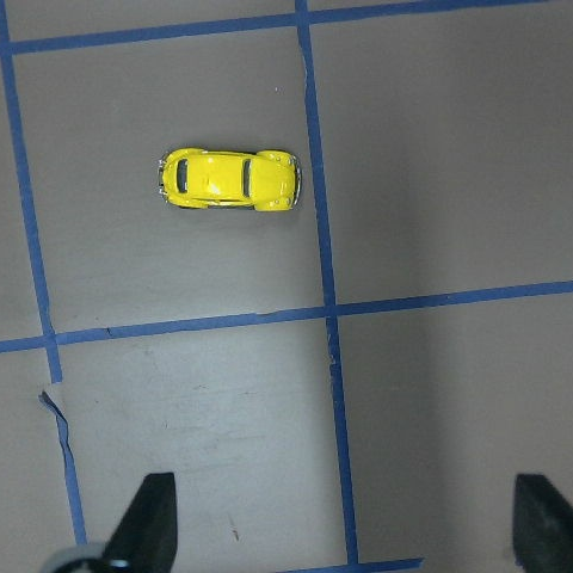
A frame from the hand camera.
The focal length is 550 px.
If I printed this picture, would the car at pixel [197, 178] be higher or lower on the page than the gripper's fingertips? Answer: Higher
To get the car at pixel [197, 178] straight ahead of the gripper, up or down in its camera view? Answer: Up
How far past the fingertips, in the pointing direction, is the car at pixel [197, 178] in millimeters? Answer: Around 285 millimetres
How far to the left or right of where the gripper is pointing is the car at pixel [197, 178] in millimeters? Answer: Left by 91 millimetres
